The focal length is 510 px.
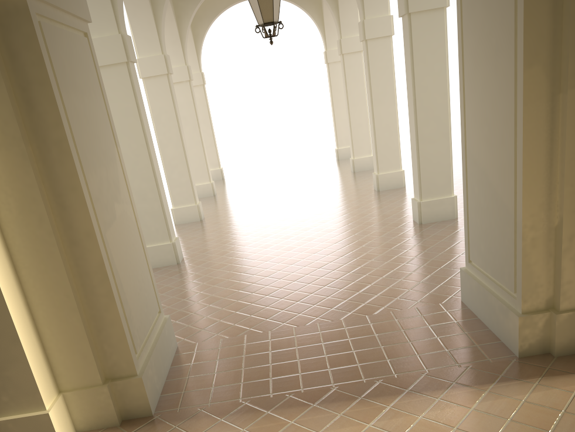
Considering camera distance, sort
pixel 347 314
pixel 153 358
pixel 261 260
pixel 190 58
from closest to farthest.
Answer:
1. pixel 153 358
2. pixel 347 314
3. pixel 261 260
4. pixel 190 58

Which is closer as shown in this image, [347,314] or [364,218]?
[347,314]

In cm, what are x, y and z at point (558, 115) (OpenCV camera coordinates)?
(217, -79, 430)

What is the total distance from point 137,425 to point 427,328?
10.5 ft

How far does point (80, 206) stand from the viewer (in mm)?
4282

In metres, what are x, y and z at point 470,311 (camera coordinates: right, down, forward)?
(2.11, 1.09, 5.82)

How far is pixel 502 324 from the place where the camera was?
16.4 ft

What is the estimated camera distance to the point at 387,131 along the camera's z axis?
1328cm

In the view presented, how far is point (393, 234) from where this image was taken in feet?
30.9

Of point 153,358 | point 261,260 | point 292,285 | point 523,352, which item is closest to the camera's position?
point 523,352

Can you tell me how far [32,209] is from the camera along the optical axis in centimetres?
417

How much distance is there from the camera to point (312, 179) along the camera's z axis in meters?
17.3

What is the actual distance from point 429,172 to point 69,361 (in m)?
7.21

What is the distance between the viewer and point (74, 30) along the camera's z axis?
196 inches

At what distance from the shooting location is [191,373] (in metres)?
5.37

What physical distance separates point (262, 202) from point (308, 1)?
9.12 metres

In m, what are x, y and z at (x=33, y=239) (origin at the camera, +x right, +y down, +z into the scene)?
(-2.08, 0.20, 4.22)

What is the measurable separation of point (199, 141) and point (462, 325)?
12843mm

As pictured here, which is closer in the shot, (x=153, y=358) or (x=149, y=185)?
(x=153, y=358)

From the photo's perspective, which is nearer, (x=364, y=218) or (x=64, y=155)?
(x=64, y=155)

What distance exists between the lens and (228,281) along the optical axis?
826 centimetres

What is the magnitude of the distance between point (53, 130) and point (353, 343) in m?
3.53

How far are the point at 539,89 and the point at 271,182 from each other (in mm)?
14122
